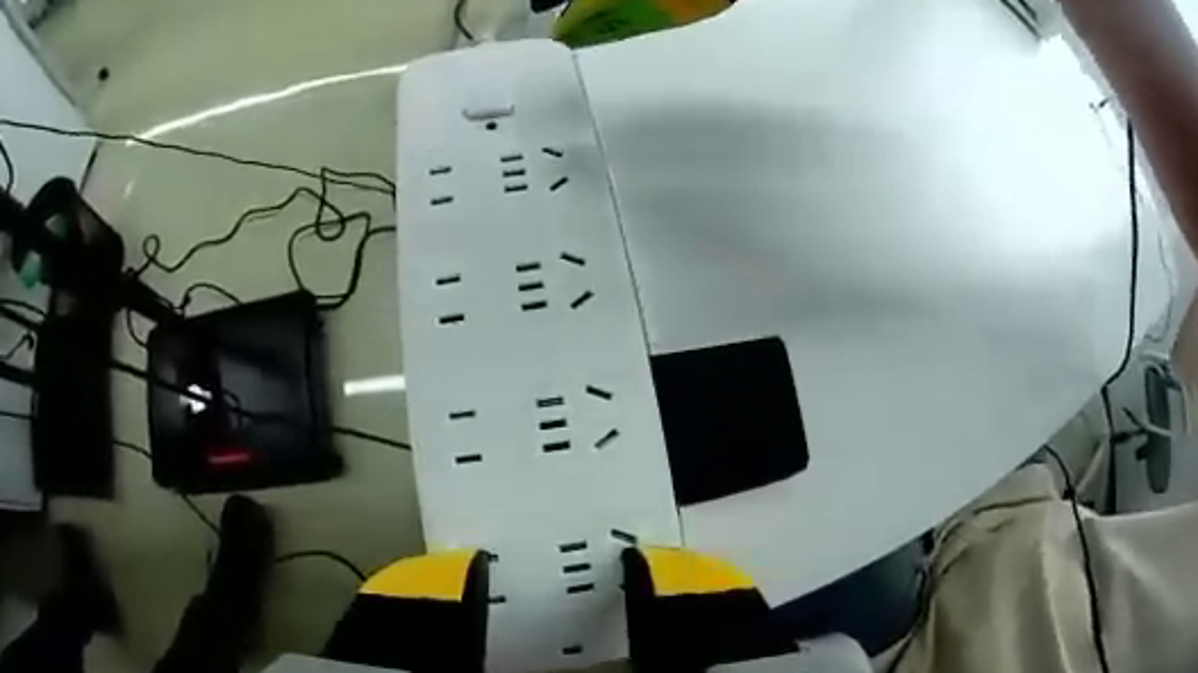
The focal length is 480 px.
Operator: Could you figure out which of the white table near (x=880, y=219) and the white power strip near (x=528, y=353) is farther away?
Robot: The white table sits farther back.
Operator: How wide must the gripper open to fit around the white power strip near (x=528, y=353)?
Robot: I'd say 7.1cm.
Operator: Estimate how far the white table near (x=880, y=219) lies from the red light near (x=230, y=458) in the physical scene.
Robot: About 99.2cm.
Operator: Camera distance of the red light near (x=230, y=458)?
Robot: Roughly 74.1cm from the viewpoint.
